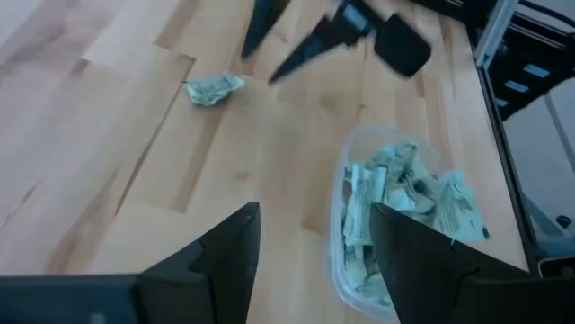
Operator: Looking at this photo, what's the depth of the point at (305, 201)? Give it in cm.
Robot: 24.5 cm
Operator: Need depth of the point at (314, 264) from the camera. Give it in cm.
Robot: 22.1 cm
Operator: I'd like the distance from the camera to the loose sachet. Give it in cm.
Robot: 27.1 cm
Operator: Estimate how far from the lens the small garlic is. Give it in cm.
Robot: I don't see the small garlic anywhere in the frame.
